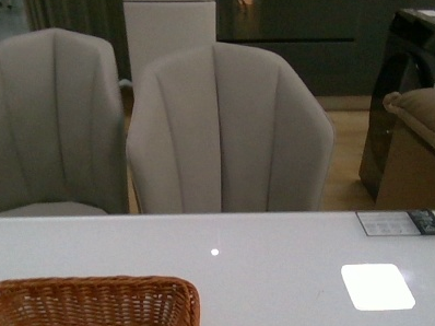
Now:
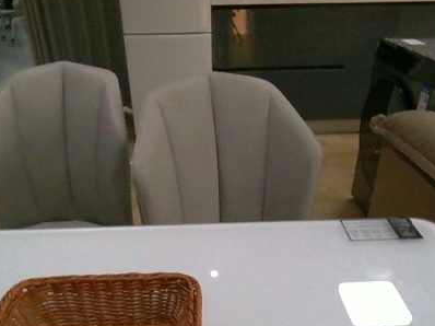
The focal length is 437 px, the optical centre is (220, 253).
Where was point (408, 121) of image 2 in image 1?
[424, 100]
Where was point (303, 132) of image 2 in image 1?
[314, 111]
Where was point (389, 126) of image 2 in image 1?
[404, 105]
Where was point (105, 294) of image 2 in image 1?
[90, 300]
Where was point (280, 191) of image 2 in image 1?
[288, 177]
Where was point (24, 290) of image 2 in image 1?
out of view
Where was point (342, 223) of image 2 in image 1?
[358, 216]
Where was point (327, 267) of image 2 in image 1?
[340, 266]
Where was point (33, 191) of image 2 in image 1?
[23, 171]
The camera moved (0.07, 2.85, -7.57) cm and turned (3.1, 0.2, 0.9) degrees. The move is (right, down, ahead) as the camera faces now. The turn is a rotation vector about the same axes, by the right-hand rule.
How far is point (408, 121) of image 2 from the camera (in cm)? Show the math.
In image 1: (424, 100)
Lens distortion: small
Without the rotation = (424, 100) rotated by (-3.1, -0.2, -0.9) degrees = (416, 123)
Shift in x = 416 − 408 = 8 px, too small to triangulate
Depth by eye ≈ 145.8 cm
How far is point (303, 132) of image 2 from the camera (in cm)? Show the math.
In image 1: (314, 111)
Lens distortion: small
Without the rotation = (314, 111) rotated by (-3.1, -0.2, -0.9) degrees = (309, 135)
Shift in x = 309 − 303 = 6 px, too small to triangulate
Depth by eye ≈ 97.5 cm
